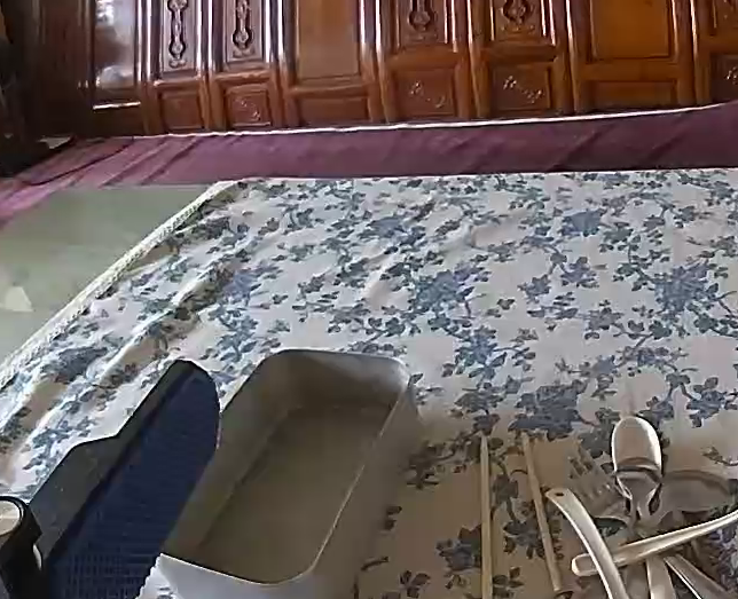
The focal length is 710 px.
Okay, the spot at pixel column 699, row 60 versus the table @ column 623, row 262: which one's closer to the camera?
Answer: The table @ column 623, row 262
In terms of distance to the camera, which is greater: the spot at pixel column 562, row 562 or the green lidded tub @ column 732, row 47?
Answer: Not in view
Where in the image do you see any chopsticks, and how far from the camera (in m)?
Answer: column 488, row 560, 0.400 m
Find the depth of the spot at pixel column 133, row 575.
Answer: 0.094 m
